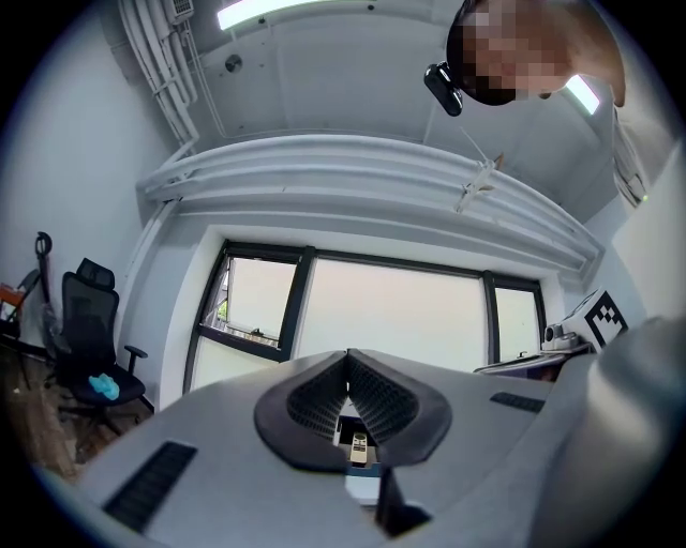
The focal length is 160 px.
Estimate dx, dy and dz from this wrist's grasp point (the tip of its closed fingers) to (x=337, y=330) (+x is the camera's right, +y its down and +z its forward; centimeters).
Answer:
(-6.7, 37.5, 106.3)

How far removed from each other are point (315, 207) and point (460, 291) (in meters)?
1.440

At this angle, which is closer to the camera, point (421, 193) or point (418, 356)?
point (421, 193)

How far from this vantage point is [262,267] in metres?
1.456

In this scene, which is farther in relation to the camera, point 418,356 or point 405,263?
point 405,263

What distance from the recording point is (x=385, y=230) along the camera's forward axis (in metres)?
1.111

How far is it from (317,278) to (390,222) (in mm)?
729

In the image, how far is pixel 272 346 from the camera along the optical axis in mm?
1086

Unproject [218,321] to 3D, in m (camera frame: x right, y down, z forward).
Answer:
(-1.222, 0.469, 1.295)

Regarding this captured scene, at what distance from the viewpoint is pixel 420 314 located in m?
1.212

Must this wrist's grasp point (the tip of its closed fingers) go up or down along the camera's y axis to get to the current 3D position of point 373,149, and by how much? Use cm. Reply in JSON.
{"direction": "up", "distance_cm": 69.1}

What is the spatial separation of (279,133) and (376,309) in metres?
2.230

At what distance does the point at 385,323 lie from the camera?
1.189 meters

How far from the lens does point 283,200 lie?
1183mm

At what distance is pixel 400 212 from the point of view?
3.784 ft

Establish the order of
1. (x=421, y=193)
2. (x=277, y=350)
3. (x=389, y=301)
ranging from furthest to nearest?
(x=389, y=301) → (x=277, y=350) → (x=421, y=193)

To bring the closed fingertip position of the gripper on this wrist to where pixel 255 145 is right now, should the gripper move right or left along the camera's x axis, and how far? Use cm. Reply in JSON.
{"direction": "left", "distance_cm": 52.4}

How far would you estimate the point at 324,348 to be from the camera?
3.679ft

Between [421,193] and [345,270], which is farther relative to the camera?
[345,270]

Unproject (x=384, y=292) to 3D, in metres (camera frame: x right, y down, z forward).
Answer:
(0.317, 0.159, 1.283)

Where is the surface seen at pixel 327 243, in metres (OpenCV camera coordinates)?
(-0.139, -0.236, 1.267)

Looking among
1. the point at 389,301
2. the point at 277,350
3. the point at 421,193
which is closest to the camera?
the point at 421,193

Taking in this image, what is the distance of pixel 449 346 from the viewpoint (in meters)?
1.107

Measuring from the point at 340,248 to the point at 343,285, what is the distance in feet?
0.990

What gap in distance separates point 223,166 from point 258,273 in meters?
0.956

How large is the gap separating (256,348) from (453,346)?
1.547 m

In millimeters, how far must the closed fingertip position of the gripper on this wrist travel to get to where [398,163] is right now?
1005
